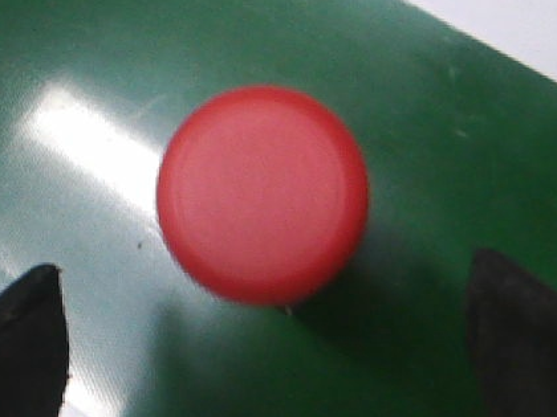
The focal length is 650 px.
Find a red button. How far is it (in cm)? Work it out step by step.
Location: (261, 179)
Endpoints: (263, 86), (263, 303)
Span in the image = 303 - 86 = 217 px
Physical span ≈ 3.8 cm
Distance from the camera = focal length * physical span / span in the image = 650 * 3.8 / 217 = 11.4 cm
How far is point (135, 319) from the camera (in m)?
0.182
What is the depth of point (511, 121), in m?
0.188
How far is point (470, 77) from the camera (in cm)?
19.2
